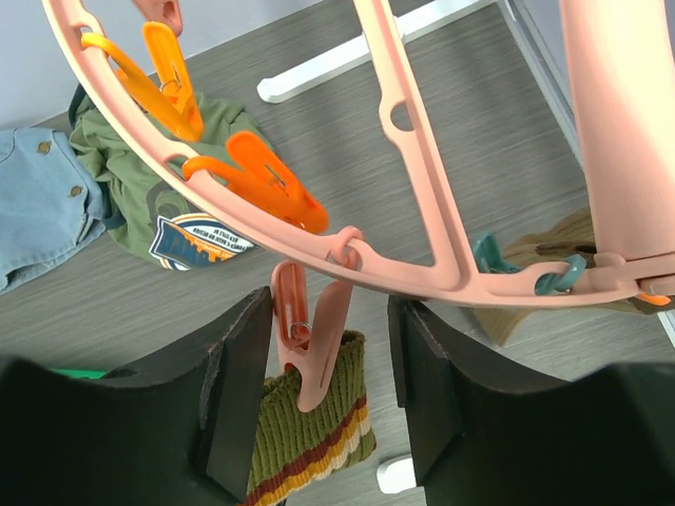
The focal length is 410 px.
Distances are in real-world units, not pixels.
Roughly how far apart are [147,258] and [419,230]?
36.4 cm

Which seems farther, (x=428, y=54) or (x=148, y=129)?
(x=428, y=54)

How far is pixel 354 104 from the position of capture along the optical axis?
56.7 centimetres

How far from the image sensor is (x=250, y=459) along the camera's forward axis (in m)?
0.116

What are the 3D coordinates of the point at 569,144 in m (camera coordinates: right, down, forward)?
(0.284, -0.133, 0.505)

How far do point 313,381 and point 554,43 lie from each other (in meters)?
0.571

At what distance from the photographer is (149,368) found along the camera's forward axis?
78 mm

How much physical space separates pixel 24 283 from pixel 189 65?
40.6cm

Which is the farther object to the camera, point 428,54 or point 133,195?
point 428,54

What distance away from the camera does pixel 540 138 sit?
0.513 meters

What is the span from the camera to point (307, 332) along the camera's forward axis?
0.156 metres

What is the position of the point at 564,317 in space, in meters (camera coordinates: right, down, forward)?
(0.256, 0.074, 0.466)

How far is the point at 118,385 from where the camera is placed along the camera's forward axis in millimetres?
60

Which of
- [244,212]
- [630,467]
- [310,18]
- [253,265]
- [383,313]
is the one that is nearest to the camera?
[630,467]

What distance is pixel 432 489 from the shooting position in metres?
0.093

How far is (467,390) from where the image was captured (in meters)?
0.068

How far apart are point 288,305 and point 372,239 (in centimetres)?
37.6

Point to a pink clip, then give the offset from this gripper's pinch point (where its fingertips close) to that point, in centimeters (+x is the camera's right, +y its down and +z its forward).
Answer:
[311,348], offset (-0.7, 1.7, 0.4)
